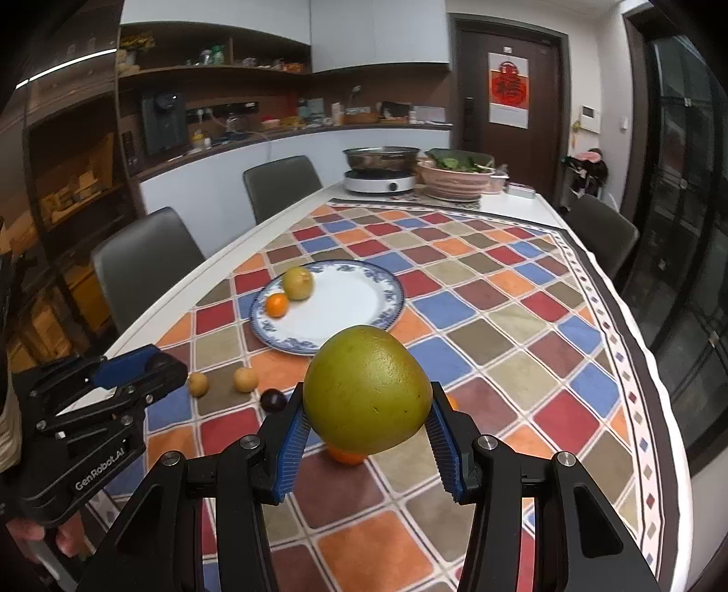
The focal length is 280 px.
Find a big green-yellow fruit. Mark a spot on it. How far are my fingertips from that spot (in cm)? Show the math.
Where the fingertips would meet: pixel (370, 391), depth: about 12.9 cm
Big green-yellow fruit: pixel (367, 390), depth: about 8.5 cm
Ahead = object depth - fingertip depth = 8.5 - 12.9 = -4.4 cm
Right of the fingertips: about -0.1 cm
Down from the fingertips: about -1.3 cm
Total distance = sqrt(ahead^2 + right^2 + down^2) = sqrt((-4.4)^2 + (-0.1)^2 + (-1.3)^2) = 4.6 cm
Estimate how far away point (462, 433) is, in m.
0.079
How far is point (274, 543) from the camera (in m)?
0.155
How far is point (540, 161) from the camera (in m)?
1.771
